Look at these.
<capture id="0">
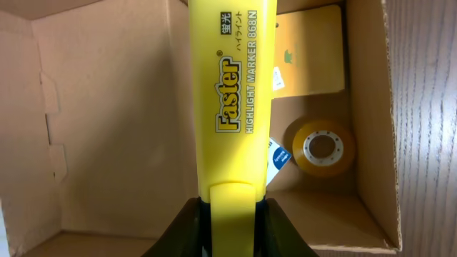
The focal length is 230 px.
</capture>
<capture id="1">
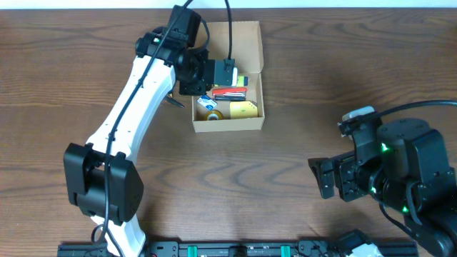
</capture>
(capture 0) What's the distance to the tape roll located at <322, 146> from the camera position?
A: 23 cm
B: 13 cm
A
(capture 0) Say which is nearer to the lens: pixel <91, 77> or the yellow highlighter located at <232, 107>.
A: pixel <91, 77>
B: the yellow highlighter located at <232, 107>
B
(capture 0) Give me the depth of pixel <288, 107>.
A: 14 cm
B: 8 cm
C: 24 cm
C
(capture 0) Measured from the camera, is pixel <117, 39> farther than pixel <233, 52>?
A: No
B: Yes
B
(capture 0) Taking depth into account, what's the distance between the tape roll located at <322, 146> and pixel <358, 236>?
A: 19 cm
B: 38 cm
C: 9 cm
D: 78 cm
C
